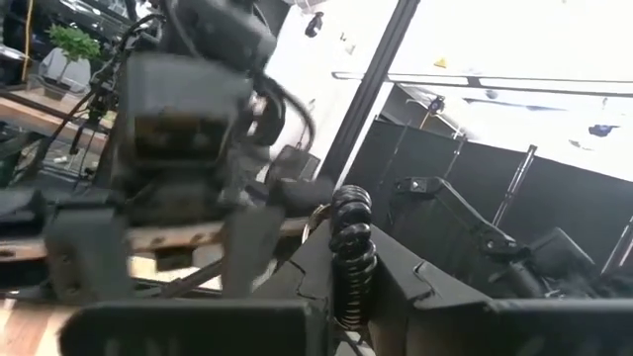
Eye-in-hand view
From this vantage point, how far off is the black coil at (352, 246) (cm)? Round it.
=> The camera is 8 cm from the black coil at (352, 246).
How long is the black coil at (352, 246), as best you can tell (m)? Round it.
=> Best guess, 0.04 m.
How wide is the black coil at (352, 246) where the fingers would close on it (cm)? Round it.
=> Somewhere near 1 cm.
